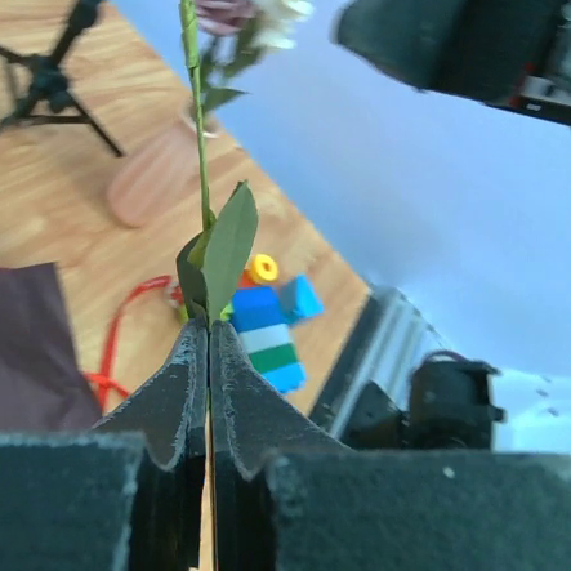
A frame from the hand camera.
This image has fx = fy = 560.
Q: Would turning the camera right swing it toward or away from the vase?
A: away from
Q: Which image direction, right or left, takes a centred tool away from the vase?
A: right
